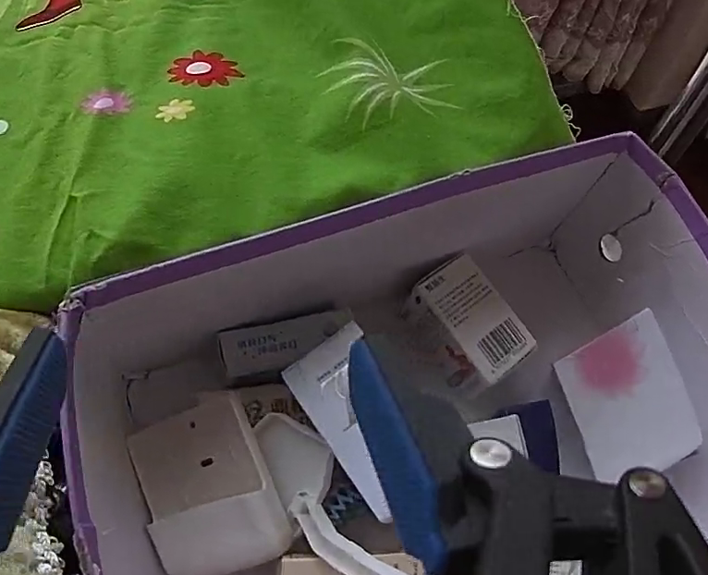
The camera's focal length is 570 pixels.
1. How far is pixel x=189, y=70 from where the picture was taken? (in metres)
Around 0.253 m.
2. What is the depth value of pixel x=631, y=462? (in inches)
Around 11.0 in.
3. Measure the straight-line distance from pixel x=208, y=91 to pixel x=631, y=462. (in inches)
Around 11.7 in.
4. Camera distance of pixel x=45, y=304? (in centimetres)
Around 19.8 cm.
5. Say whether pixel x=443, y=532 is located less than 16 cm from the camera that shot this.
Yes.
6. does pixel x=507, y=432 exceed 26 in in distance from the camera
No.
